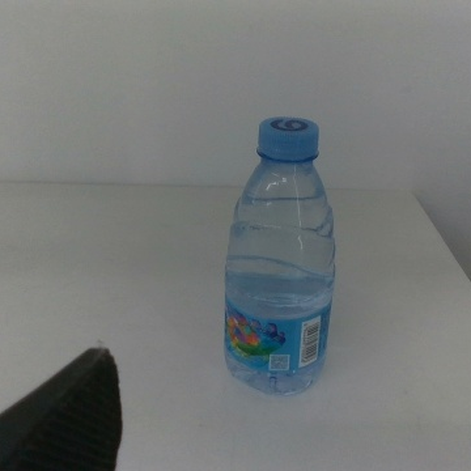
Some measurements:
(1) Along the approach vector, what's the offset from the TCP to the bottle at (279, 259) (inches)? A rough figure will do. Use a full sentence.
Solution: The forward distance from the fingertips along the tool axis to the bottle at (279, 259) is 8 in.
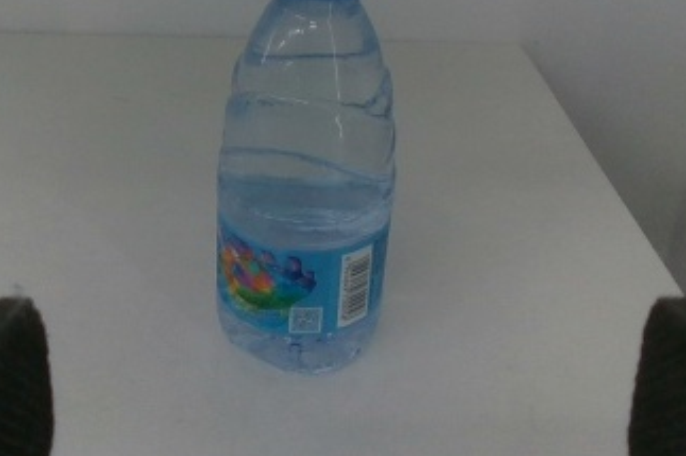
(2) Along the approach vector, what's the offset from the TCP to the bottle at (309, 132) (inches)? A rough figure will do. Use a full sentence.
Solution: The forward distance from the fingertips along the tool axis to the bottle at (309, 132) is 8 in.
